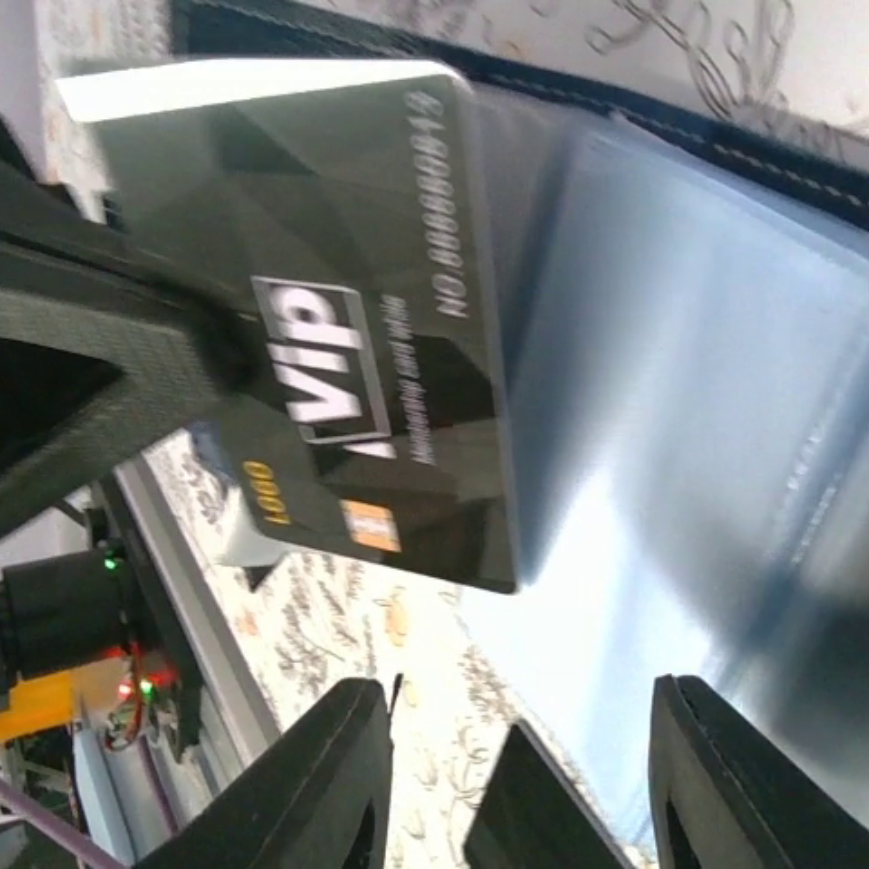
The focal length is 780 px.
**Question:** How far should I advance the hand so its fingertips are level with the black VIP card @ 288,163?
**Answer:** Around 0.027 metres forward.

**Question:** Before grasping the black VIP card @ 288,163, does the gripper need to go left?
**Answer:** yes

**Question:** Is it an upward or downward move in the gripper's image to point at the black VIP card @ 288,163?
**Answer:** Nudge it up.

